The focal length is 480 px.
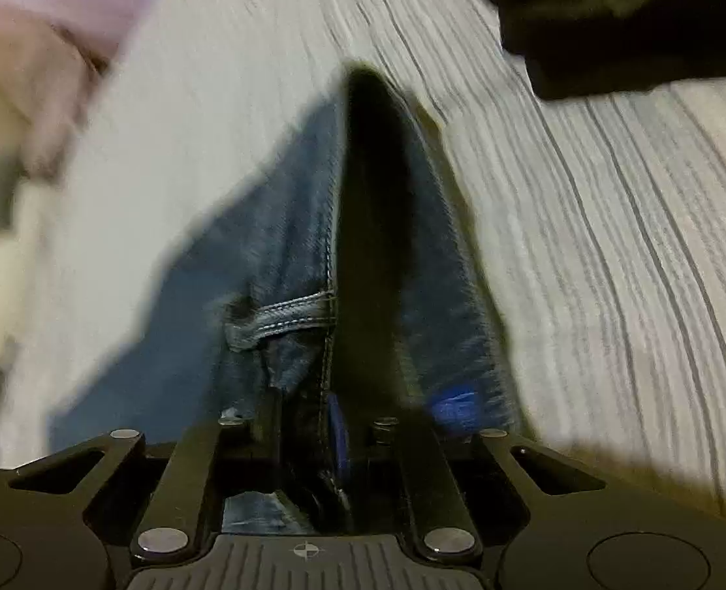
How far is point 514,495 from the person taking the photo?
0.071m

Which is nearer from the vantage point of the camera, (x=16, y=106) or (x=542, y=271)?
(x=542, y=271)

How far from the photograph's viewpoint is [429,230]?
13.4cm

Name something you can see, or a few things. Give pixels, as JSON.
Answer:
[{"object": "jeans", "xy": [275, 256]}]

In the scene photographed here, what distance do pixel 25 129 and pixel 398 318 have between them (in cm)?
174.9

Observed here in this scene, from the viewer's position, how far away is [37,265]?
92.6 centimetres

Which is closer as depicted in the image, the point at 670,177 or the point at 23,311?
the point at 670,177

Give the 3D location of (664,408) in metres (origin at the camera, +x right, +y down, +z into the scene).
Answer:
(0.065, 0.024, 0.089)

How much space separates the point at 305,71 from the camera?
0.238 metres

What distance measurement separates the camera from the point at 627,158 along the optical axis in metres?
0.107

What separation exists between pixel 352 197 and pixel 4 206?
160.7cm

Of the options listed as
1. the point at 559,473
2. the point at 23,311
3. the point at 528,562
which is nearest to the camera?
the point at 528,562

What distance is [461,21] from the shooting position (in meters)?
0.158

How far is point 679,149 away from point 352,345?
0.098 meters

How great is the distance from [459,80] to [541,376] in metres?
0.101

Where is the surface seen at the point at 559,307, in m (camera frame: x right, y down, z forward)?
(0.049, 0.003, 0.115)

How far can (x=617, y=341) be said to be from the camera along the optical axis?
10.2 cm

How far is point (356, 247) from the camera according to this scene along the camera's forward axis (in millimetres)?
140
